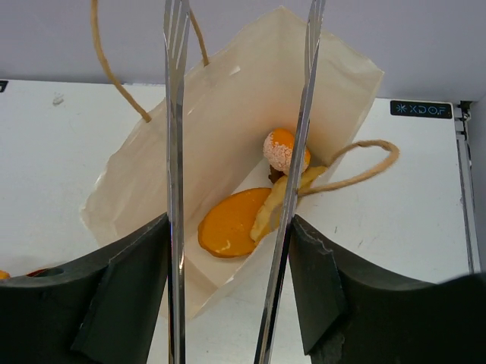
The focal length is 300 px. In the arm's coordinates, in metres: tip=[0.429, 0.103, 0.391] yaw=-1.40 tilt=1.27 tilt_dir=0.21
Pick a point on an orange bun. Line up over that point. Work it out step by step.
Orange bun: pixel (223, 231)
Where the gripper would land: (267, 279)
Gap right in the picture ≈ -0.067 m
Gap up in the picture ≈ 0.071 m
Picture right, in the arm's axes = (cos(yaw), sin(yaw)) = (cos(-1.40), sin(-1.40)) = (0.170, -0.985)
Picture up, in the arm's axes = (-sin(yaw), cos(yaw)) = (0.985, 0.170)
Move = gap right × picture right + gap up × picture up = -0.067 × (0.170, -0.985) + 0.071 × (0.985, 0.170) = (0.059, 0.078) m
Goal = tip + move = (0.429, 0.103) + (0.059, 0.078) = (0.488, 0.181) m
Distance to move = √(0.059² + 0.078²) = 0.098 m
Lined up already (within 0.02 m)? 0.098 ≥ 0.02, so no
